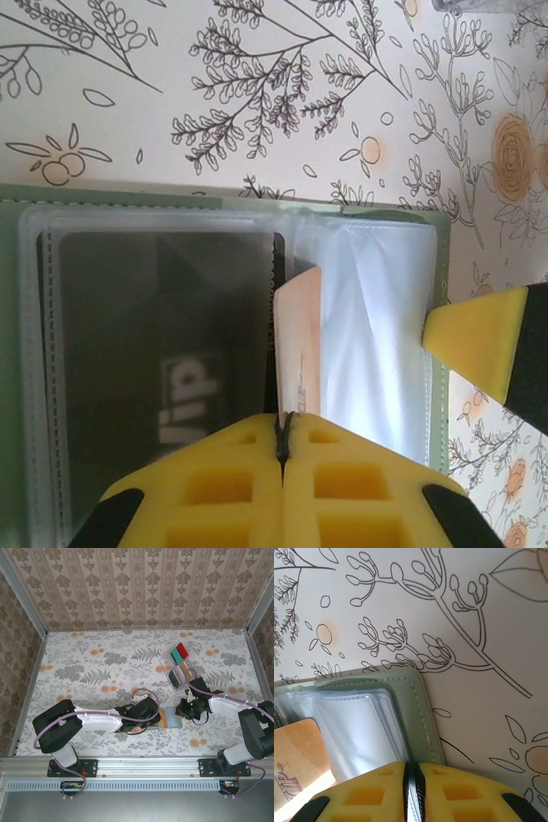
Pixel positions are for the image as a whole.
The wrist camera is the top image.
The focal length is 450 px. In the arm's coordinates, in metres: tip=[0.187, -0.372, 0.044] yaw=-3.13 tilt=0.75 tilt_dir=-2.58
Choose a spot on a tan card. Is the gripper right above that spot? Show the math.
Tan card: pixel (298, 331)
Going straight down, the gripper lands at: (216, 401)
Gap right in the image ≈ 0.013 m
Gap up in the image ≈ 0.019 m
Image right, in the arm's axes = (cos(yaw), sin(yaw)) = (cos(-3.13), sin(-3.13)) = (-1.000, -0.012)
Image up, in the arm's axes = (-sin(yaw), cos(yaw)) = (0.012, -1.000)
Move = gap right × image right + gap up × image up = 0.013 × (-1.000, -0.012) + 0.019 × (0.012, -1.000) = (-0.013, -0.019) m
New position = tip + move = (0.187, -0.372) + (-0.013, -0.019) = (0.174, -0.391) m
Distance to move = √((-0.013)² + (-0.019)²) = 0.023 m
Lined up (within 0.02 m)? 0.023 ≥ 0.02, so no
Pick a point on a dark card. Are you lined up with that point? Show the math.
Dark card: pixel (155, 365)
Going straight down, the gripper lands at: (216, 401)
Gap right in the image ≈ -0.016 m
Gap up in the image ≈ 0.012 m
Image right, in the arm's axes = (cos(yaw), sin(yaw)) = (cos(-3.13), sin(-3.13)) = (-1.000, -0.012)
Image up, in the arm's axes = (-sin(yaw), cos(yaw)) = (0.012, -1.000)
Move = gap right × image right + gap up × image up = -0.016 × (-1.000, -0.012) + 0.012 × (0.012, -1.000) = (0.016, -0.012) m
New position = tip + move = (0.187, -0.372) + (0.016, -0.012) = (0.203, -0.384) m
Distance to move = √(0.016² + (-0.012)²) = 0.02000 m
Lined up (within 0.02 m)? 0.02000 ≥ 0.02, so no
